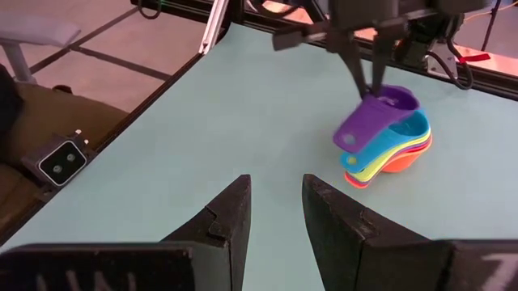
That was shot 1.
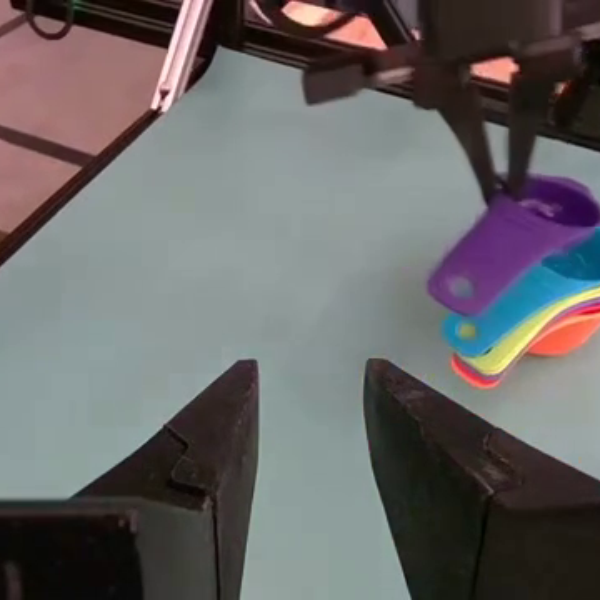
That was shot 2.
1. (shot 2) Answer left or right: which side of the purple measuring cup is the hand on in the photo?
Left
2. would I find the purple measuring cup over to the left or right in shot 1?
Right
